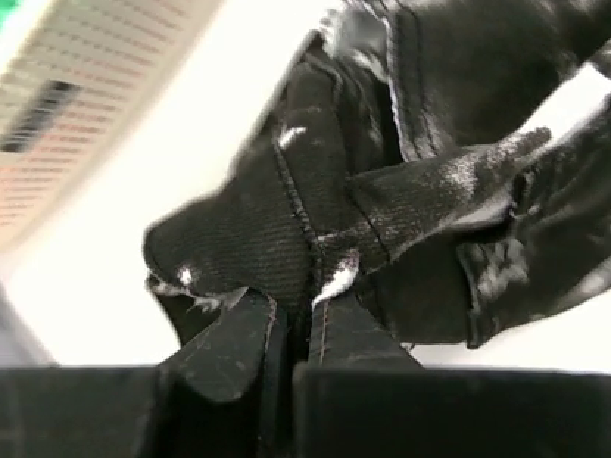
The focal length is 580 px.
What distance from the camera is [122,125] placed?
0.44 meters

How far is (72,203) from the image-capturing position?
473 mm

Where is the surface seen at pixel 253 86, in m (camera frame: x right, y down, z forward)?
(-0.037, -0.105, 0.422)

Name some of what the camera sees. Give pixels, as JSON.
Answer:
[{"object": "trousers", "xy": [301, 218]}]

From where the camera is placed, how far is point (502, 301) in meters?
0.35

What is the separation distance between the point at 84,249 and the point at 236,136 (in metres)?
0.16

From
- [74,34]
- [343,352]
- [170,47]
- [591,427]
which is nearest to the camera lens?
[591,427]

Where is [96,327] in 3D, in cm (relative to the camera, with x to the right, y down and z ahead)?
(-16.7, 7.9, 47.4)

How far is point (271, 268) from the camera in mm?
132

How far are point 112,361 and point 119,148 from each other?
170 millimetres

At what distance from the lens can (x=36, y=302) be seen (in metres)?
0.49

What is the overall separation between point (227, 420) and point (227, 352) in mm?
35

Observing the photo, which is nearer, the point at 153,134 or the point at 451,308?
the point at 451,308

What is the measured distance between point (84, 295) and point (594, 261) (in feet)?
1.24

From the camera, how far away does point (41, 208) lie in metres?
0.46

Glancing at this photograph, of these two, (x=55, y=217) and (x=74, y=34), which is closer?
(x=74, y=34)

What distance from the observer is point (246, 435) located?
0.204ft

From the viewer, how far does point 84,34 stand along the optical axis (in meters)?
0.33
